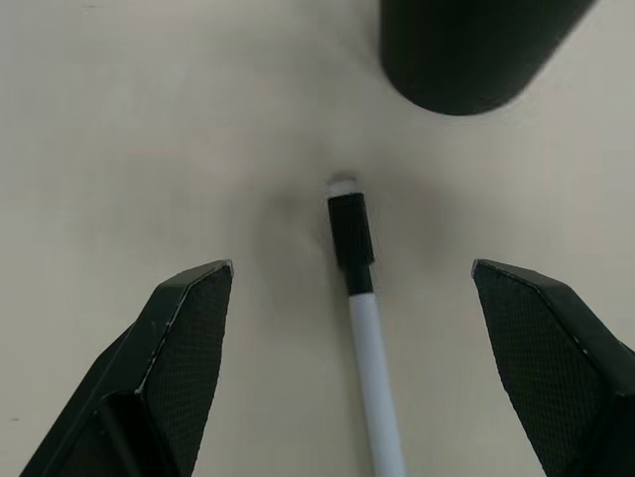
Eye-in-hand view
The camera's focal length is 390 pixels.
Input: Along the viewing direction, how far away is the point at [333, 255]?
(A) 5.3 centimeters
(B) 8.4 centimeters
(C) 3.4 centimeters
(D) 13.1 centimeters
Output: D
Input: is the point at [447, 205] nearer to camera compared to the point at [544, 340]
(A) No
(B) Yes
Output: A
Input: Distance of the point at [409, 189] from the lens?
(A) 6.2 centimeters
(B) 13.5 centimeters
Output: B
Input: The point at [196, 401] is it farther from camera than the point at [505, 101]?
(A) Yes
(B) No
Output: B
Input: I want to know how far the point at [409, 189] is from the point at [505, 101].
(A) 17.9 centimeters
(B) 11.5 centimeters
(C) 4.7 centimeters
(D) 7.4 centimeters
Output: C
